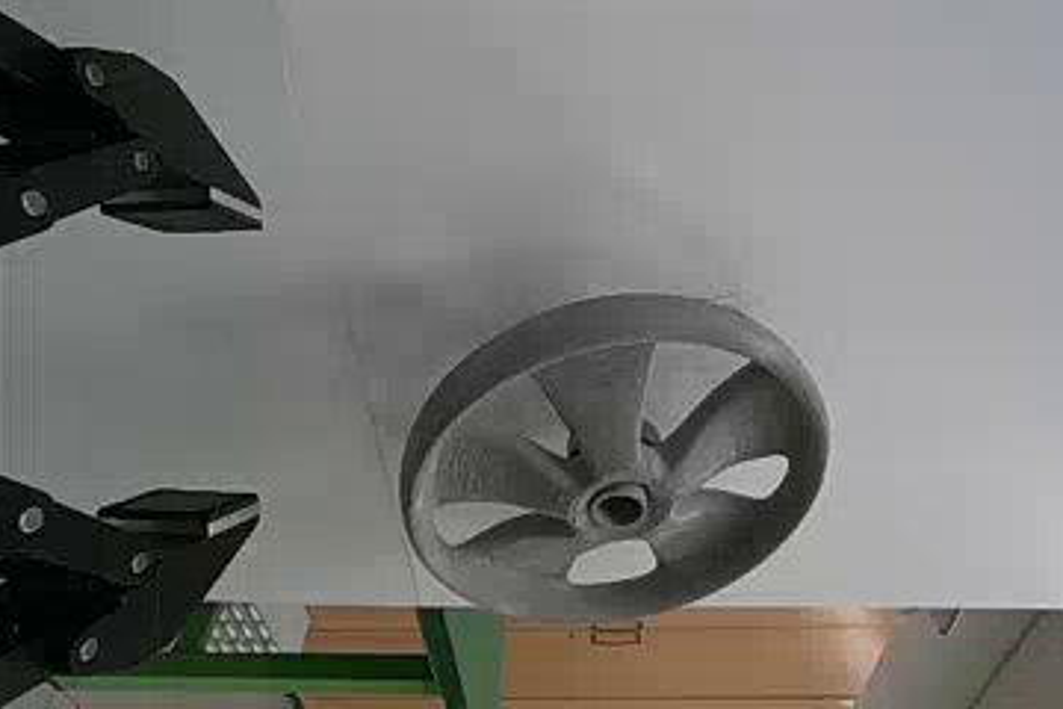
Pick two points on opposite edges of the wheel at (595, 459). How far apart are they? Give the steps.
Actual size ≈ 26.8 cm
Endpoints: (403, 459), (825, 459)
Apparent size = 825 − 403 = 422 px
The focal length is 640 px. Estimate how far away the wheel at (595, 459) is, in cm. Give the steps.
Depth = focal length × actual size / apparent size = 640 × 26.8 / 422 = 40.6 cm
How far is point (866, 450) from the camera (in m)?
0.539
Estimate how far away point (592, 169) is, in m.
0.409
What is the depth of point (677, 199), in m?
0.418
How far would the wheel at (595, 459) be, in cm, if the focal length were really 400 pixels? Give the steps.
Depth = focal length × actual size / apparent size = 400 × 26.8 / 422 = 25.4 cm
